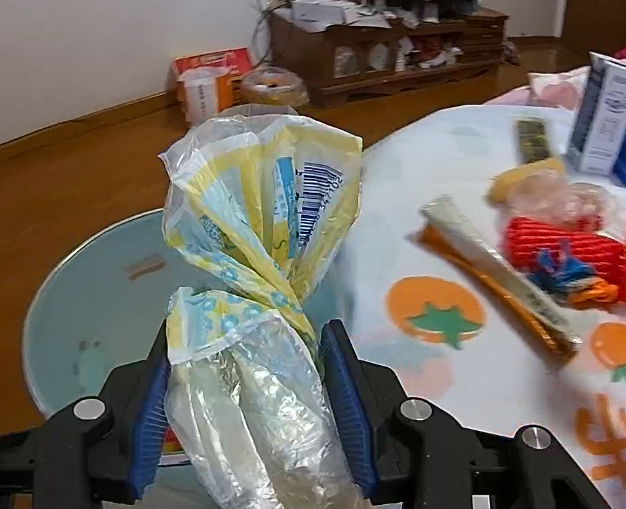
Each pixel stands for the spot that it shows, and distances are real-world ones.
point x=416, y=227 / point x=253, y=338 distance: 0.232 m
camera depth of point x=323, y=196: 0.133 m
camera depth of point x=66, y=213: 1.273 m
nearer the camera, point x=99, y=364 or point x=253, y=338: point x=253, y=338
